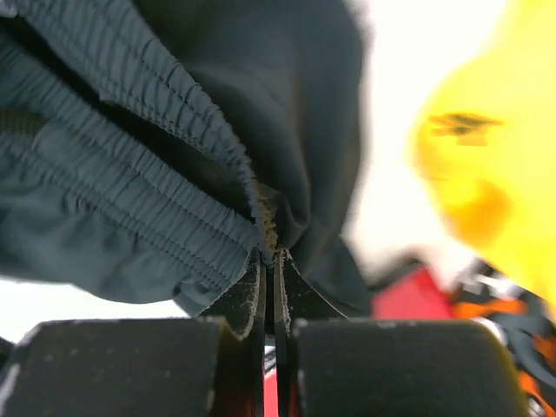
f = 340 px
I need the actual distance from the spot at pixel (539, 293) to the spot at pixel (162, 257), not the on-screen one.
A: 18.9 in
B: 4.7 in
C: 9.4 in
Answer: C: 9.4 in
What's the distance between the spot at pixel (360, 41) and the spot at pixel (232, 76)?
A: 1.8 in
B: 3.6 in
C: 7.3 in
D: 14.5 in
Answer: B: 3.6 in
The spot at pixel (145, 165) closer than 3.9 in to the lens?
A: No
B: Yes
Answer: A: No
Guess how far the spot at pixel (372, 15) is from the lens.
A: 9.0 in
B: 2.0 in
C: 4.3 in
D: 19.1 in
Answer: A: 9.0 in
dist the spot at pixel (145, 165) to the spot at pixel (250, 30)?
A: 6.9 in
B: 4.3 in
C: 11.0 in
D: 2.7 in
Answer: B: 4.3 in
